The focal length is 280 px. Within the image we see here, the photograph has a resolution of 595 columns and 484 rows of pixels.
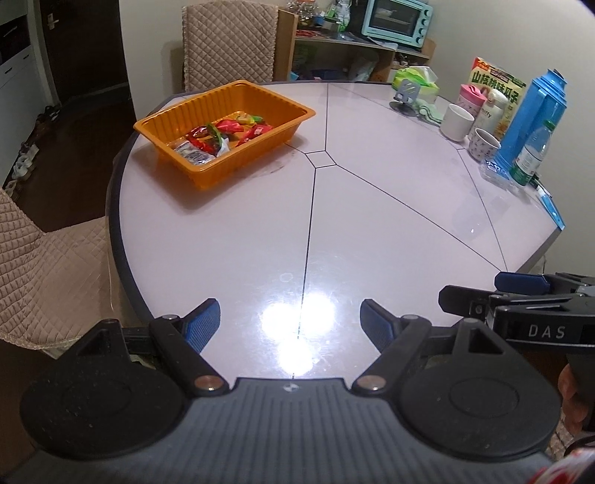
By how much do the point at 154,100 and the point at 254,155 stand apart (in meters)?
1.27

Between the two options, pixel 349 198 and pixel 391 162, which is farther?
pixel 391 162

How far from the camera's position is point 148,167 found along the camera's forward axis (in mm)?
445

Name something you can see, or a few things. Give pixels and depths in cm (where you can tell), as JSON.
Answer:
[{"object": "ribbed orange plastic tray", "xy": [238, 161]}, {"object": "tall blue thermos", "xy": [531, 115]}, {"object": "clear water bottle", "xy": [530, 156]}, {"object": "printed snack box", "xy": [498, 80], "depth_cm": 59.9}]

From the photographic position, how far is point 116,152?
1.57m

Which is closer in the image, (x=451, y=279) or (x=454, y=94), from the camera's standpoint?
(x=451, y=279)

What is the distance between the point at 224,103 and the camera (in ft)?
1.77

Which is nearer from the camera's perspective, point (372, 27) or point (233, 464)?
point (233, 464)

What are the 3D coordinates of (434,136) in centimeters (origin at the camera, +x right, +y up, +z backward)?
(39.2, 26.9, -65.2)

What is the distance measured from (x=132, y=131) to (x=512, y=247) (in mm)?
2217

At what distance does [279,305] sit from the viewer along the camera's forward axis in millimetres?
326

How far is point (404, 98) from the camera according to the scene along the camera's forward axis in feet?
2.21

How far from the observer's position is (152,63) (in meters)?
1.13

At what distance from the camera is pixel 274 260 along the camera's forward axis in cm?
36.3

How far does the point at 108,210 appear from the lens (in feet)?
1.25

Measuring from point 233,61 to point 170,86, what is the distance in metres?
0.45

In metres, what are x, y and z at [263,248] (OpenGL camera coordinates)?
(-0.037, -0.017, -0.373)

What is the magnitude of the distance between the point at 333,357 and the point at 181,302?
0.19m
